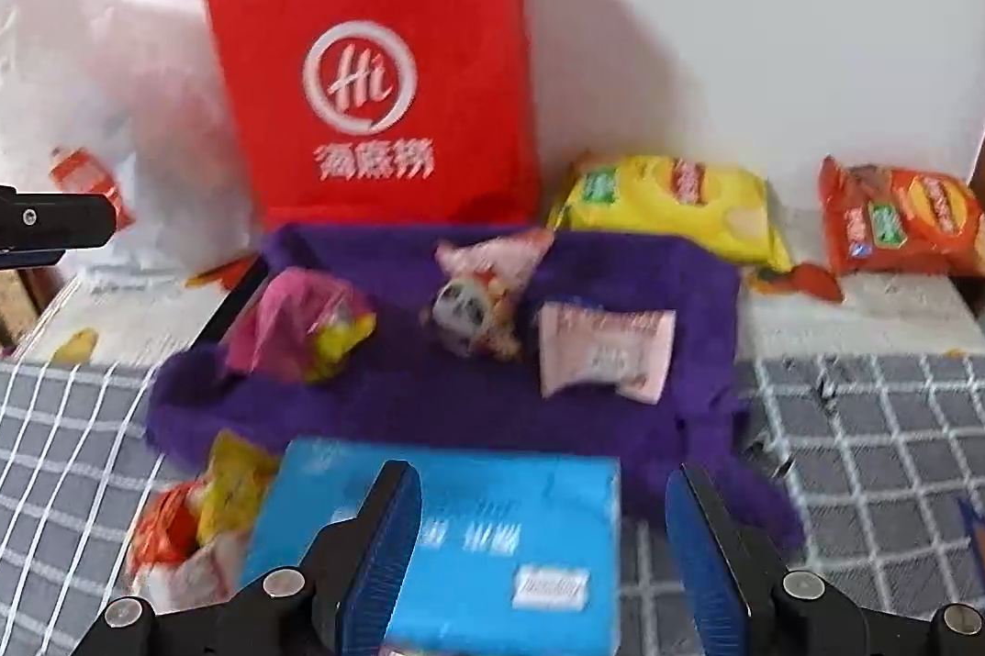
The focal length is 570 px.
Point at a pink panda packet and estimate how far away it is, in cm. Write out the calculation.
Location: (586, 346)
Endpoints: (539, 349), (671, 358)
Apparent span = sqrt((671 - 539)^2 + (358 - 349)^2) = 132 px
Real span: about 7.9 cm
Depth = focal length * real span / apparent span = 570 * 7.9 / 132 = 34.1 cm
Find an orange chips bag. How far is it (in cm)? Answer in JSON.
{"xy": [887, 217], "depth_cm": 41.5}
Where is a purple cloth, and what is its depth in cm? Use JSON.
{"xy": [397, 392], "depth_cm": 33.9}
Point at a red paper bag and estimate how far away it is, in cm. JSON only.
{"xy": [372, 43], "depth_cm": 33.5}
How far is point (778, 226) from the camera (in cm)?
48.1
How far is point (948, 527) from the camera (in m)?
0.246
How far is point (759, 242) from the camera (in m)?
0.414
